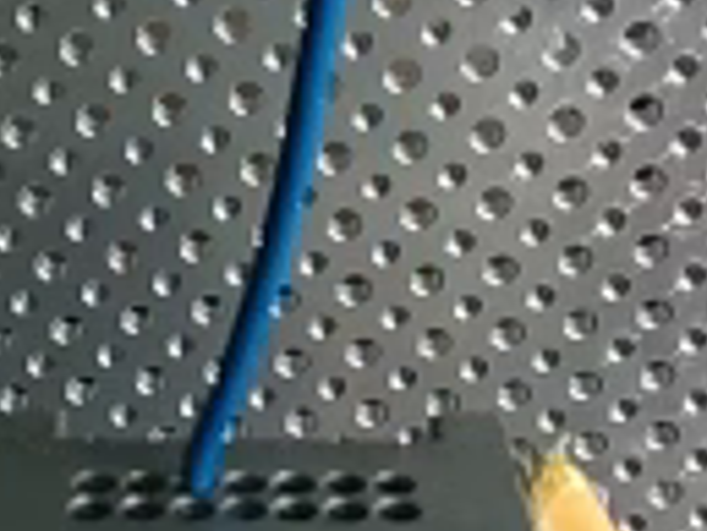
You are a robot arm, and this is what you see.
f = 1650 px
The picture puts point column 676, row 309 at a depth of 460 millimeters.
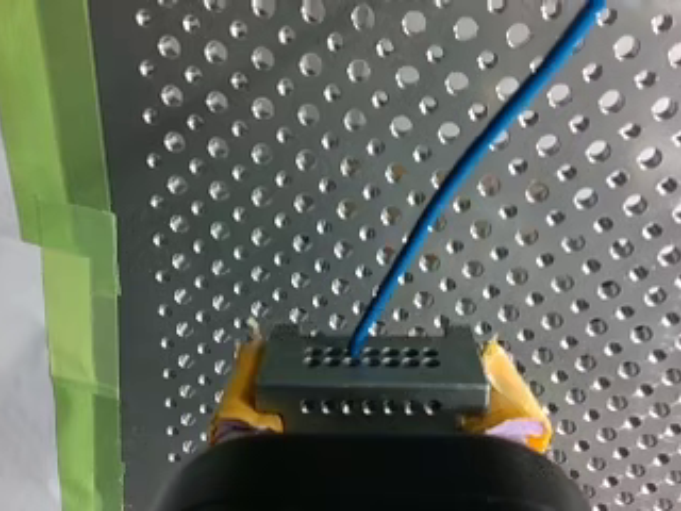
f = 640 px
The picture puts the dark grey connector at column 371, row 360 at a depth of 118 millimeters.
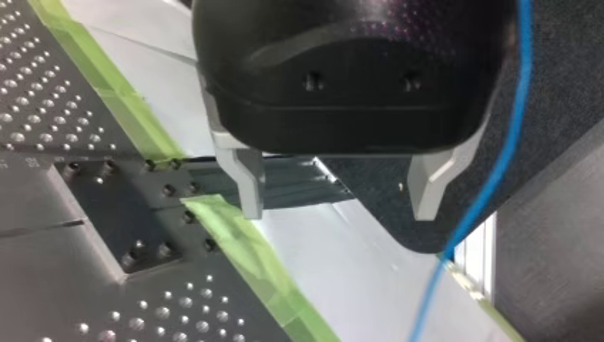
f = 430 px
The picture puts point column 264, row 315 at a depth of 330 millimeters.
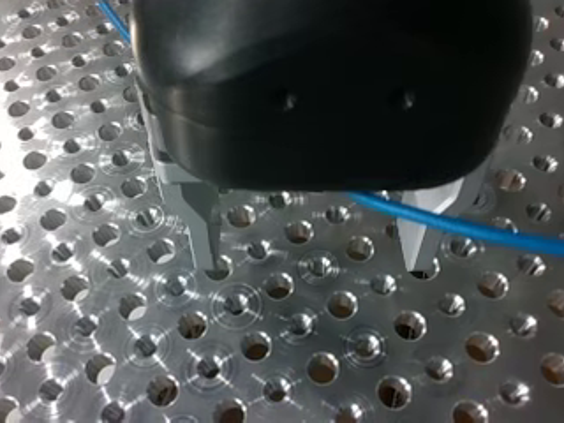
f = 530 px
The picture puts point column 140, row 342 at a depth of 158 millimeters.
